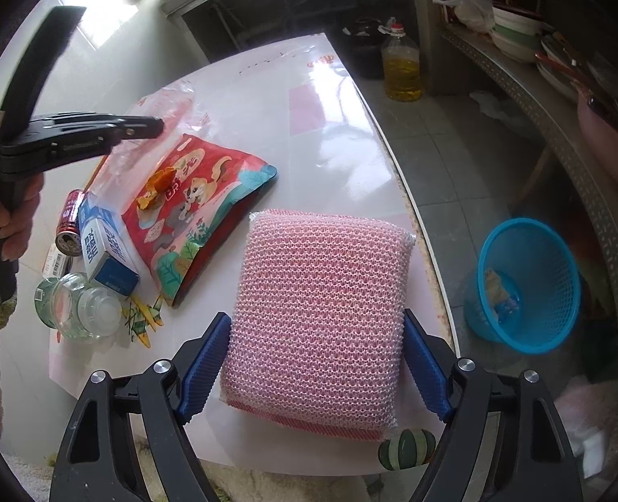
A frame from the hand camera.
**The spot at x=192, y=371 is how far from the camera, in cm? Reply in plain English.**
It's 7.1 cm away.

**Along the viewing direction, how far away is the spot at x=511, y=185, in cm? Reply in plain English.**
I'd say 59.7 cm.

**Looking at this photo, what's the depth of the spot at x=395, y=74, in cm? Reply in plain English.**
Somewhere near 80.9 cm.

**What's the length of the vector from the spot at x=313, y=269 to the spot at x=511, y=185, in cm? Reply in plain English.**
That's roughly 85.1 cm.

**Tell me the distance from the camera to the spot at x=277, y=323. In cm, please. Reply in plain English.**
Approximately 10.5 cm.

